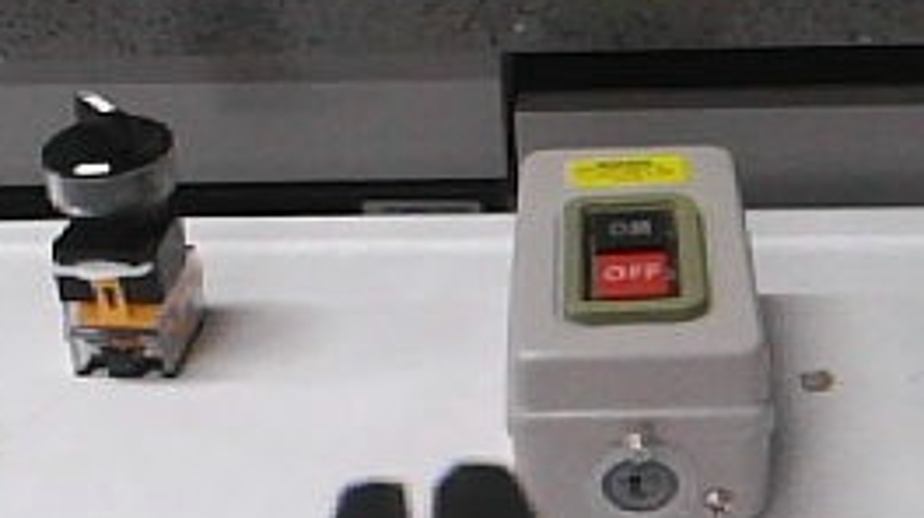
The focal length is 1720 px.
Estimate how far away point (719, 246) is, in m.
0.408
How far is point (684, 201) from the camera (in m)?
0.425
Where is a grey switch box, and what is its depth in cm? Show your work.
Position in the image: (638, 334)
Edge pixels: (509, 337), (764, 337)
Apparent size = 764 - 509 = 255 px
Physical size ≈ 5.6 cm
Depth = focal length · physical size / apparent size = 1720 · 5.6 / 255 = 37.8 cm
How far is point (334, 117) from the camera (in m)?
0.538
